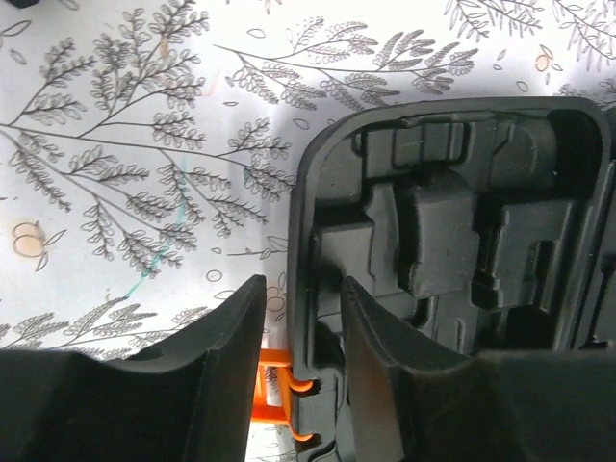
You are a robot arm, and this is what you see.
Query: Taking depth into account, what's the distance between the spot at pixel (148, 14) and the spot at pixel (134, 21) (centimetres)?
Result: Around 0.5 cm.
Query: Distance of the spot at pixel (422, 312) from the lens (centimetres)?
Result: The spot at pixel (422, 312) sits about 19.2 cm away.
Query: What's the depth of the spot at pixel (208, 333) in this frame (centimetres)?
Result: Roughly 8.8 cm.
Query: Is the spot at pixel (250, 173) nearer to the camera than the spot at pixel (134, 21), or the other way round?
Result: I'd say the spot at pixel (134, 21).
